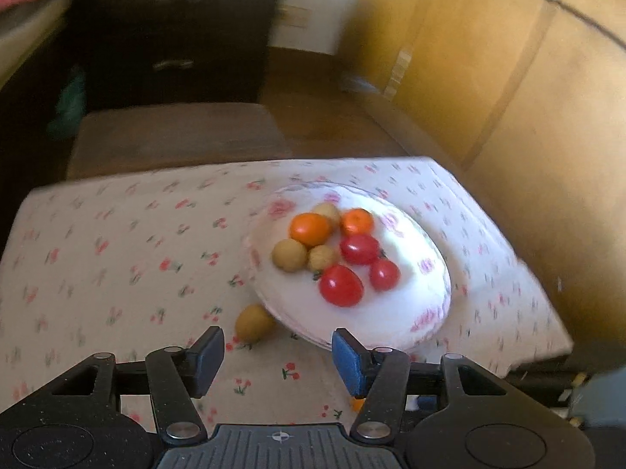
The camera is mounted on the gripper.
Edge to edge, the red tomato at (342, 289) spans 3.6 centimeters.
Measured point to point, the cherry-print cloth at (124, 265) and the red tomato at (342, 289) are 17.4 centimeters apart.
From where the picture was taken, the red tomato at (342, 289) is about 23.8 centimeters away.
